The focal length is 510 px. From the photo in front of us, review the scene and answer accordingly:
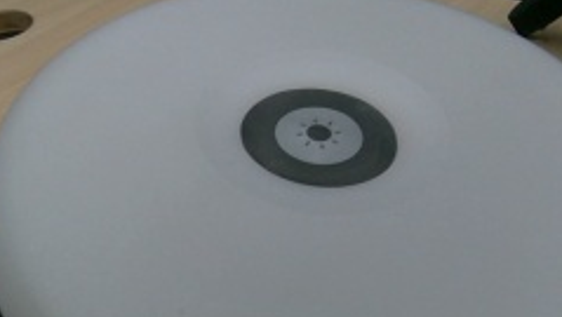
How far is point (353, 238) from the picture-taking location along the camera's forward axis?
2.46 inches

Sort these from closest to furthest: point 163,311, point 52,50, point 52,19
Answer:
point 163,311 → point 52,50 → point 52,19

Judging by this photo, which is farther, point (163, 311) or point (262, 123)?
point (262, 123)

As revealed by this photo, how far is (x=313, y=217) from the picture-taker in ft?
0.211

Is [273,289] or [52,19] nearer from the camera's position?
[273,289]

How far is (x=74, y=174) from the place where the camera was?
6.6 centimetres

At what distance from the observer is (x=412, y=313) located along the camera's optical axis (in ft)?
0.184

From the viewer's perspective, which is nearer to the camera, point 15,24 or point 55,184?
point 55,184

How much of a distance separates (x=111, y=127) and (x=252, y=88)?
2.3cm

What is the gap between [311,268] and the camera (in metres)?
0.059

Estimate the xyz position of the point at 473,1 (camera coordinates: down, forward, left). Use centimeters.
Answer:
(-12.6, 43.3, -15.4)

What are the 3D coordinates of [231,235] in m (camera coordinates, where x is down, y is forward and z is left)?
(0.009, 0.061, 0.006)

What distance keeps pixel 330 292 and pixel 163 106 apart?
1.52 inches

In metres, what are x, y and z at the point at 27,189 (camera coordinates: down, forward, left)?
(0.004, 0.064, 0.033)

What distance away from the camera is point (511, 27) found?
400mm

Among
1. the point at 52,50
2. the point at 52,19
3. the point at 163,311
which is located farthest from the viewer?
the point at 52,19

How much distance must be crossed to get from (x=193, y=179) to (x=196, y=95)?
1.8 centimetres

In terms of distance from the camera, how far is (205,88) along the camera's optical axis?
81 millimetres

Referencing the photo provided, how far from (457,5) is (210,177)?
0.404 meters

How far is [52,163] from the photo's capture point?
2.65 inches

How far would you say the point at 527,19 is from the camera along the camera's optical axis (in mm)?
377

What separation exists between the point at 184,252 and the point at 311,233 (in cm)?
1.6
